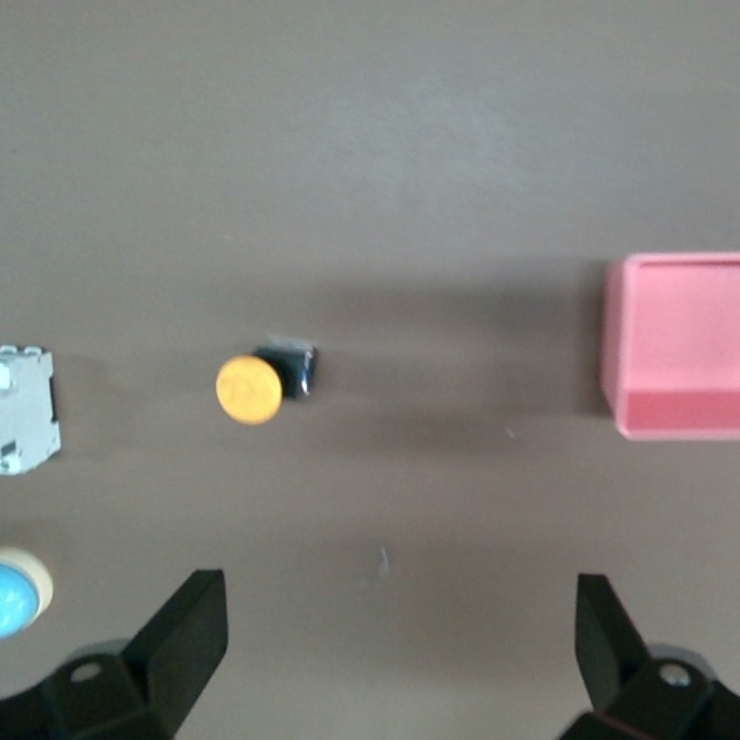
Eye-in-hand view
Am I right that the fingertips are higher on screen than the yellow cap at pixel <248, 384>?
no
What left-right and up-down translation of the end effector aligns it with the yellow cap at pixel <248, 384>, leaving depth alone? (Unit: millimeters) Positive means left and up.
(101, 32)
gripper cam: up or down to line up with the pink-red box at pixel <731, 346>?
up
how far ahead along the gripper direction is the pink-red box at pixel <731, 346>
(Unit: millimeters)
258
